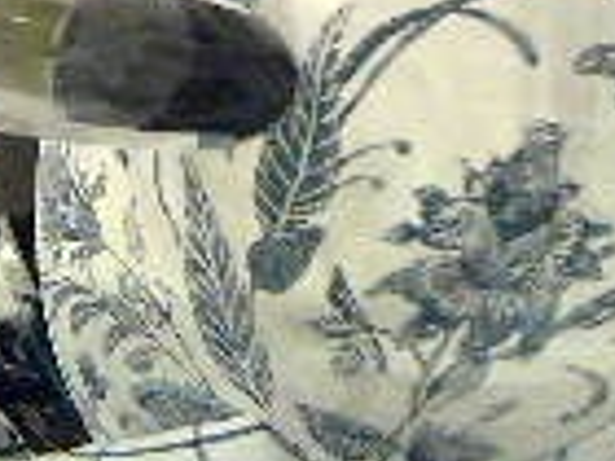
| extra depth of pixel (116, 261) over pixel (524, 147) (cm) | 9 |
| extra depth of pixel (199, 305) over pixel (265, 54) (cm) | 6 |
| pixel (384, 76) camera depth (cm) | 10 |
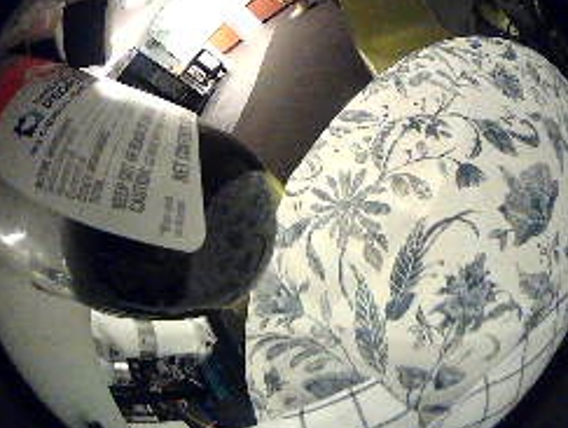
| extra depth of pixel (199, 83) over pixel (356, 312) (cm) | 273 |
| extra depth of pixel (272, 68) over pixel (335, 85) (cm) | 70 |
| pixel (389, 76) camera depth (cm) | 20 |
